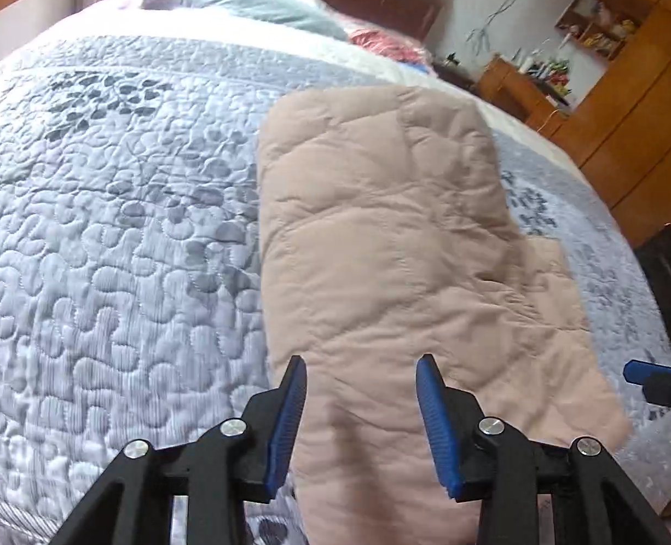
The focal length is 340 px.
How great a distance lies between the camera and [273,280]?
7.19 inches

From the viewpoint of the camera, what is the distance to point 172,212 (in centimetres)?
23.6

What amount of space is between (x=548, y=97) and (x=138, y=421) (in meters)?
2.760

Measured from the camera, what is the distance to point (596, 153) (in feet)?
4.721

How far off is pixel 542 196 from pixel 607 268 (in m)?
0.191

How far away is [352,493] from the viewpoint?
125 millimetres

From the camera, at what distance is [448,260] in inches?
7.06

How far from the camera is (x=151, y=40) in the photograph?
15.13 inches

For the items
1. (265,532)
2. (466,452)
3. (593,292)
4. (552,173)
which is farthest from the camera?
(552,173)

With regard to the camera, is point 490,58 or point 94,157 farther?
point 490,58

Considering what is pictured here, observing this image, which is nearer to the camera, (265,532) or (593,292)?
(265,532)

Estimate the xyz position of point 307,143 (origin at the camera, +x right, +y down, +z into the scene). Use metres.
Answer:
(-0.020, -0.087, 0.216)

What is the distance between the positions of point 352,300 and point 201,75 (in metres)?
0.379

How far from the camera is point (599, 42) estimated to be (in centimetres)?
159.8

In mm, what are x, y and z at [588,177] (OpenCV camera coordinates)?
(1472, -575, 1512)

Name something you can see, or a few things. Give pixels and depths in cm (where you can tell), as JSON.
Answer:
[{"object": "grey-green pillow", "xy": [247, 3], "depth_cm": 71.8}, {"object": "folded beige padded garment", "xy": [389, 244], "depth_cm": 17.8}, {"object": "bed", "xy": [61, 244]}]

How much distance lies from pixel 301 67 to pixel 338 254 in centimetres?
42.2

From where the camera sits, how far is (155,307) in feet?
0.634
